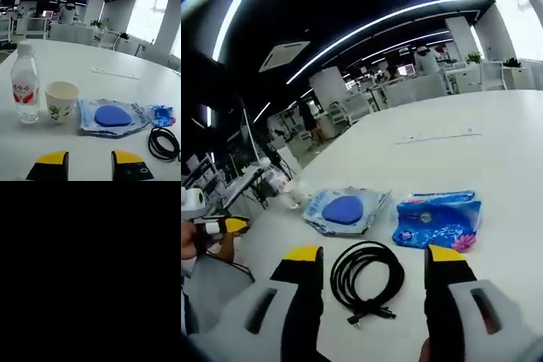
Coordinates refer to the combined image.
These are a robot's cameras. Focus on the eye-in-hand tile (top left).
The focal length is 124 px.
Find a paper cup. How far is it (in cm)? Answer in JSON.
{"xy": [61, 101], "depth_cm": 23.6}
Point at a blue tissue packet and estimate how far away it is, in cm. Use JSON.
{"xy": [161, 114], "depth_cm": 39.5}
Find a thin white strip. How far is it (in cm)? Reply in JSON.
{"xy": [114, 72], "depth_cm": 64.4}
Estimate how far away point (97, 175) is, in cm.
19.9
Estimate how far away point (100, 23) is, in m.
3.493
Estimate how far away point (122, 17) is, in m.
4.435
